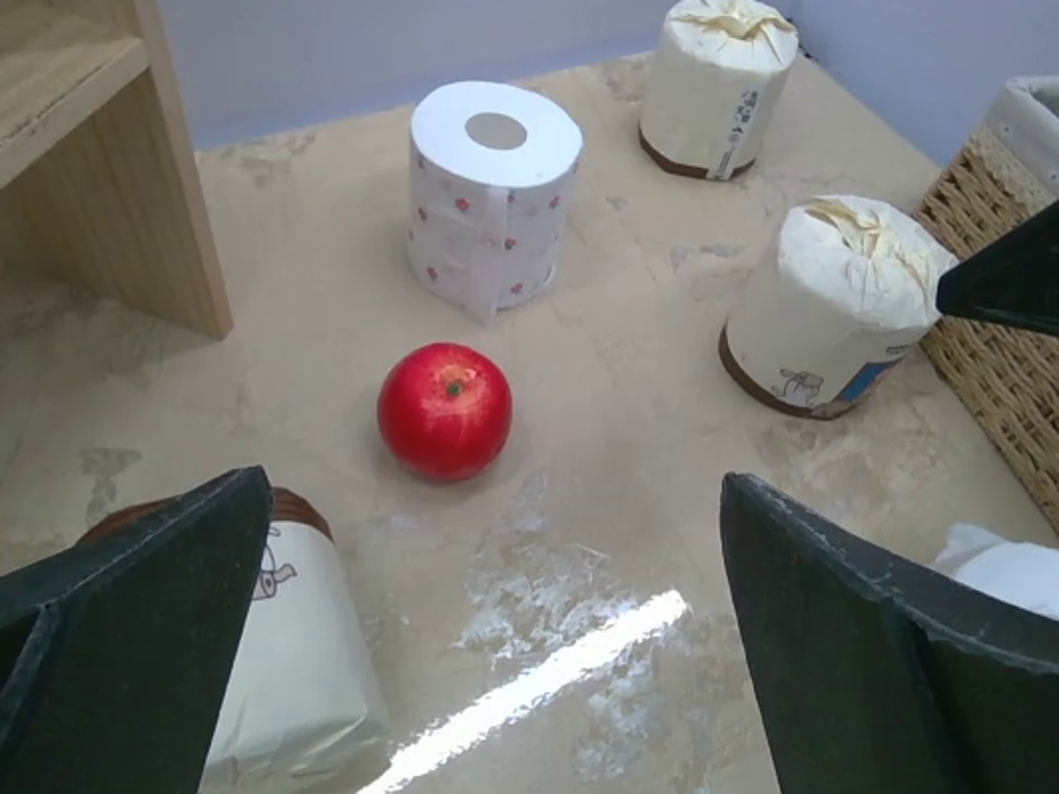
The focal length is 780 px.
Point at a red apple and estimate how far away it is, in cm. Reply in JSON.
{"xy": [445, 407], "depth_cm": 41.7}
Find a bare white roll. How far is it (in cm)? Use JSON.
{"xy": [493, 146], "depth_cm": 49.9}
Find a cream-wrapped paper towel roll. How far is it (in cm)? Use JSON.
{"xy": [728, 48], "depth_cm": 59.5}
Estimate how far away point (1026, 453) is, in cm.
53.2
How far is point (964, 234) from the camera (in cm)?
54.3
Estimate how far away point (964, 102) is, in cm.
76.4
